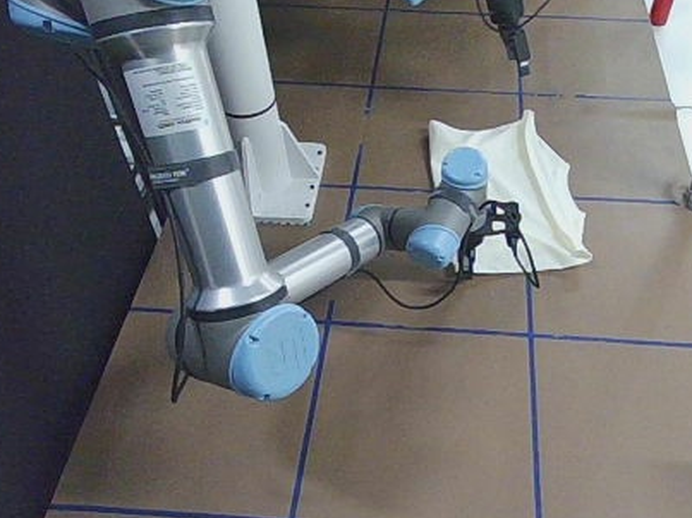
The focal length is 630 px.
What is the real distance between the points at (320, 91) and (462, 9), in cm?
59.2
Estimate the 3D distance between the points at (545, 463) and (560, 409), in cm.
11.4
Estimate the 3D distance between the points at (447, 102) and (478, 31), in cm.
34.7
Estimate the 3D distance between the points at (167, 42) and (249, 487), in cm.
70.0
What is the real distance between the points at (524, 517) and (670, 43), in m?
1.73
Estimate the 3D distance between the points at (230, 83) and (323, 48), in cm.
70.2
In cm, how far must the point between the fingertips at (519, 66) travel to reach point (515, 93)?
29.2
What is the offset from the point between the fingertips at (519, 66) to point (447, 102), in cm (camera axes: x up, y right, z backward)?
2.2, -14.7, -26.7
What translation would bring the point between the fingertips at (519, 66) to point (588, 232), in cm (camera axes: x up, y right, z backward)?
-37.6, 14.6, 2.5
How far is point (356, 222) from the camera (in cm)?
103.9
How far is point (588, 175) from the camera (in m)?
1.50
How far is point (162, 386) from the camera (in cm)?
116.2
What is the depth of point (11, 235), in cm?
95.0
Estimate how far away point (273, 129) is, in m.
1.32
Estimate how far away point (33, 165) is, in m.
0.99
